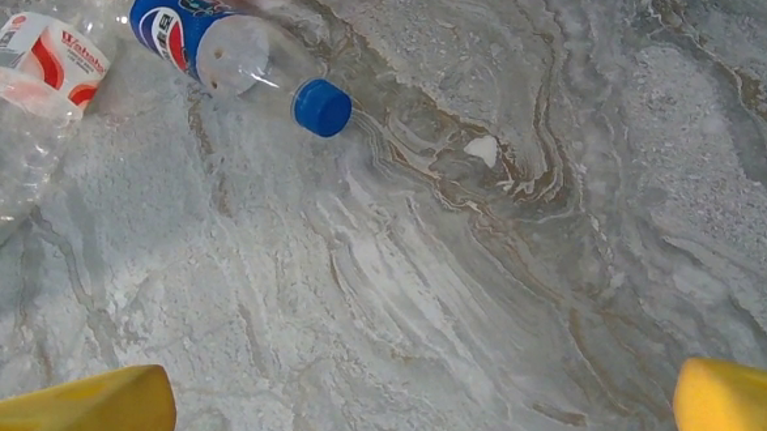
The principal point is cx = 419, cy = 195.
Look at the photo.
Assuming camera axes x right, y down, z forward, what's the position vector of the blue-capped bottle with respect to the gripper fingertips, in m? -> (-0.105, -0.117, 0.201)
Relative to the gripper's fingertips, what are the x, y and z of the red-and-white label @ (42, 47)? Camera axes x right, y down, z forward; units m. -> (-0.258, -0.136, 0.250)
